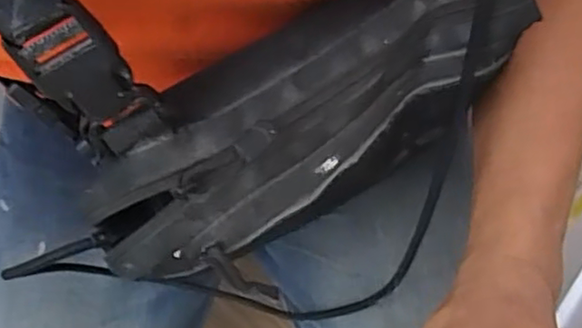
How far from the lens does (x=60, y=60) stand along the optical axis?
0.241 metres

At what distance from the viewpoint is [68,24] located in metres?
0.233

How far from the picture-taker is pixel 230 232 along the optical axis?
11.83 inches

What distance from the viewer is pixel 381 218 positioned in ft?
1.408

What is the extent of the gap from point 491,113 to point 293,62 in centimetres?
12.7

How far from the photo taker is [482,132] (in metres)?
0.351

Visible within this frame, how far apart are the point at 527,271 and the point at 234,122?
0.489 feet

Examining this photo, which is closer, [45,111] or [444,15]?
[444,15]

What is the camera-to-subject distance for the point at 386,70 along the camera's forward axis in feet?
0.973

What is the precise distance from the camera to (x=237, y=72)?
0.294 m

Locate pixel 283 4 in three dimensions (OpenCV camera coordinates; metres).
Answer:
(-0.004, -0.082, 0.320)

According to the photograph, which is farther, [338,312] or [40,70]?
[338,312]

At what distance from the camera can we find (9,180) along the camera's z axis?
514 millimetres

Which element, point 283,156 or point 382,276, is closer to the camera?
point 283,156

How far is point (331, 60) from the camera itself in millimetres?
286

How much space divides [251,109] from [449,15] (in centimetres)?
10.2

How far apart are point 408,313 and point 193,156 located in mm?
201

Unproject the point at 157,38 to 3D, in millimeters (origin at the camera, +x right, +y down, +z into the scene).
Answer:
(-66, -62, 312)

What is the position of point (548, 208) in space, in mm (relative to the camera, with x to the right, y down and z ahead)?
(127, 22, 312)

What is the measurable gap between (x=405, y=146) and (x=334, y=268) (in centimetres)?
13.6

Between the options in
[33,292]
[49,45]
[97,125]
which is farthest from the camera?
[33,292]

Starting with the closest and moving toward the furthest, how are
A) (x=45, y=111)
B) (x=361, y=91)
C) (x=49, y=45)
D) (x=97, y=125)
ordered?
(x=49, y=45) < (x=97, y=125) < (x=361, y=91) < (x=45, y=111)

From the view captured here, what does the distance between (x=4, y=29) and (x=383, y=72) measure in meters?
0.161
